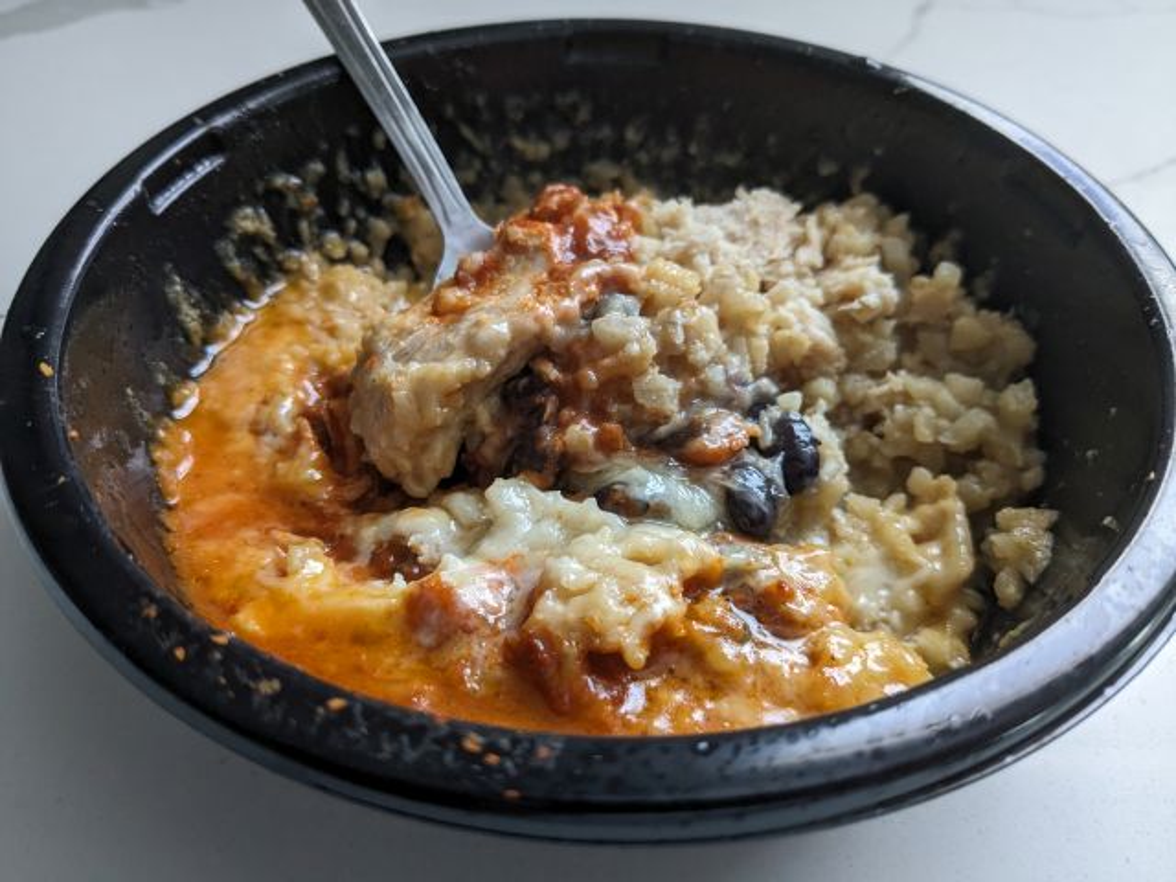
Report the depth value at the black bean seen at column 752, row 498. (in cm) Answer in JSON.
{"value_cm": 24.7}

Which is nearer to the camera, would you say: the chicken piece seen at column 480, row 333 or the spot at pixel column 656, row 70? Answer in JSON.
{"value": "chicken piece seen at column 480, row 333"}

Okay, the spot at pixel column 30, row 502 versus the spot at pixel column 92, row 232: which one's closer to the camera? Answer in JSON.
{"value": "spot at pixel column 30, row 502"}

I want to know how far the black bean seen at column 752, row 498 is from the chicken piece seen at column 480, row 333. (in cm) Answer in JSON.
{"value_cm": 4.5}

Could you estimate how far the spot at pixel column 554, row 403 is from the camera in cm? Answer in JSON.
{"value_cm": 25.3}

